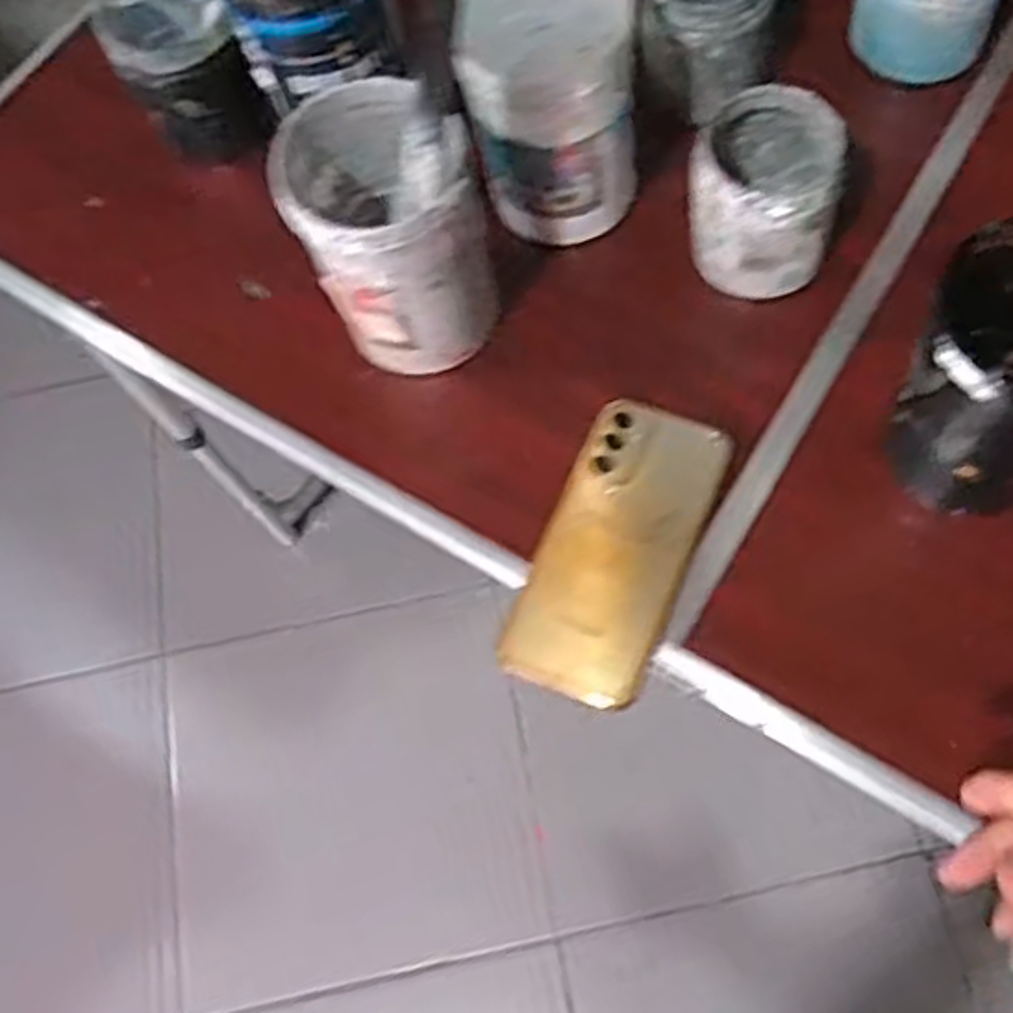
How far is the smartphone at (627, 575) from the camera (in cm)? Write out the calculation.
Edge pixels: (667, 412), (556, 694)
Real size parallel to the image plane ≈ 16.6 cm
Size in pixels = √((667 - 556)² + (694 - 412)²) = 303 px
Focal length ≈ 1100 px
Distance from the camera = focal length × real size / size in pixels = 1100 × 16.6 / 303 = 60.3 cm
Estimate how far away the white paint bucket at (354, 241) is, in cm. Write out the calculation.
Edge pixels: (348, 82), (420, 378)
Real size parallel to the image plane ≈ 16.9 cm
Size in pixels = √((420 - 348)² + (378 - 82)²) = 305 px
Distance from the camera = focal length × real size / size in pixels = 1100 × 16.9 / 305 = 61.0 cm
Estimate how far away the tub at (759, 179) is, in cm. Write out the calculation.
Edge pixels: (768, 83), (768, 301)
Real size parallel to the image plane ≈ 12.7 cm
Size in pixels = 301 - 83 = 218 px
Distance from the camera = focal length × real size / size in pixels = 1100 × 12.7 / 218 = 64.1 cm
